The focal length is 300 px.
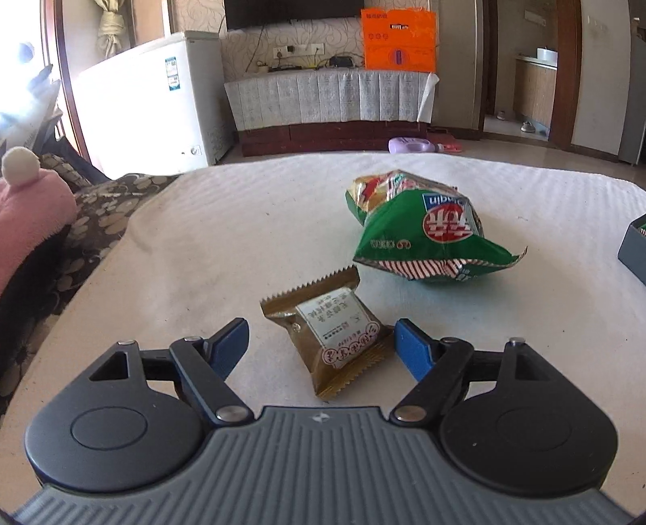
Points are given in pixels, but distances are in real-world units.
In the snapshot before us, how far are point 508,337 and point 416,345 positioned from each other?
0.104 metres

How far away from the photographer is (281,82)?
152.0 centimetres

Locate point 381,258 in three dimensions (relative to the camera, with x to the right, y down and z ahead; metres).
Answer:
(0.032, 0.004, 0.166)

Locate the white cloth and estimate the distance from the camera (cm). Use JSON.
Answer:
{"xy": [202, 242], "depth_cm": 27.7}

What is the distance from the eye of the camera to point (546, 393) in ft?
0.177

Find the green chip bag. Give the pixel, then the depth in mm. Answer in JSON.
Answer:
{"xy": [424, 230], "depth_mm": 171}

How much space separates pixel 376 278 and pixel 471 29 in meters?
2.238

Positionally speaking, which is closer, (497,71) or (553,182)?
(553,182)

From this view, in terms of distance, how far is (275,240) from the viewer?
0.271 metres

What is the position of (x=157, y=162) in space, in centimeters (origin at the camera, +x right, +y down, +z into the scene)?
(-103.6, -55.6, 161.9)

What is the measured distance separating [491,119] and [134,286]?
327.1cm

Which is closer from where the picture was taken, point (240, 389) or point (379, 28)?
point (240, 389)

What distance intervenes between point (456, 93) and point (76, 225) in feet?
7.367

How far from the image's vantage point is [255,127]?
170.5 centimetres

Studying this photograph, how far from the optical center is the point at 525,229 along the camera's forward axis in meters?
0.259

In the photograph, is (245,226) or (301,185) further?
(301,185)

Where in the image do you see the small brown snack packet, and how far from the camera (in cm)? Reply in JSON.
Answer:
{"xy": [330, 332], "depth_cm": 15.6}

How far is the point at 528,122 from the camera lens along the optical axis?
2.356 metres

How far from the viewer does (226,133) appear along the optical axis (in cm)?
181.1

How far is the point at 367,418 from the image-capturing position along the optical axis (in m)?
0.056
